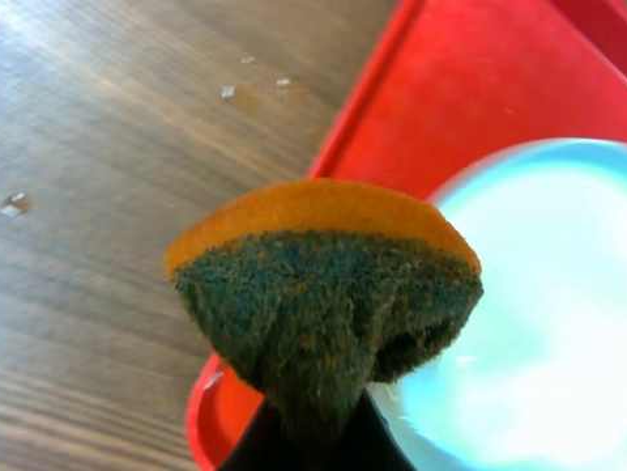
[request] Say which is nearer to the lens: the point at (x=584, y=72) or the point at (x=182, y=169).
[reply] the point at (x=182, y=169)
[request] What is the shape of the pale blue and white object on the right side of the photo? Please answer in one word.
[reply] Round
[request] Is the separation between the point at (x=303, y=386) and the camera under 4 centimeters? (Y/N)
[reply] N
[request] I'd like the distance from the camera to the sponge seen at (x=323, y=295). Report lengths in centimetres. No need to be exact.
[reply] 7 centimeters
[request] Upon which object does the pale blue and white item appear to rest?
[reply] The pale blue and white item appears to rest on the red tray.
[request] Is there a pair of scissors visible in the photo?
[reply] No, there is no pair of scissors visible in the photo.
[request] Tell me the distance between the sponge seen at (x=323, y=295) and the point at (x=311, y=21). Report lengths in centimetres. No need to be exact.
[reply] 15 centimeters
